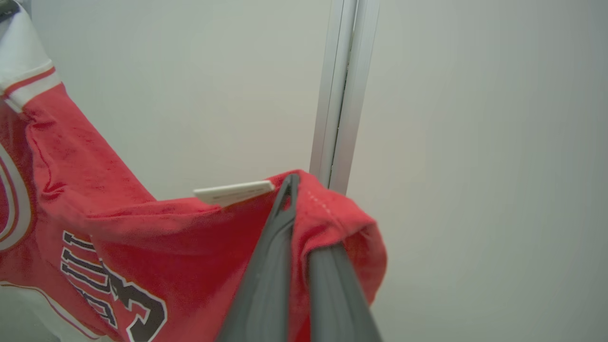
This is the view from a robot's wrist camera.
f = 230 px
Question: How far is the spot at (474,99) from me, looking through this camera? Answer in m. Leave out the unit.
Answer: 0.313

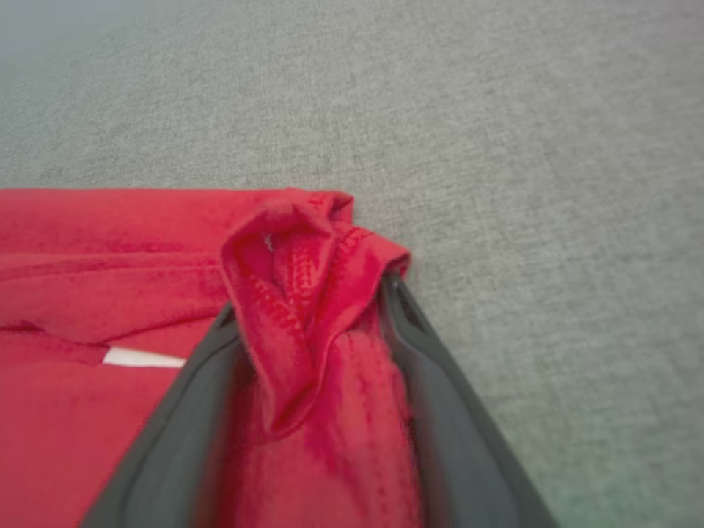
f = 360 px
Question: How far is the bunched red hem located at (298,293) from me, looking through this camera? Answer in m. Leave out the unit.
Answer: 0.088

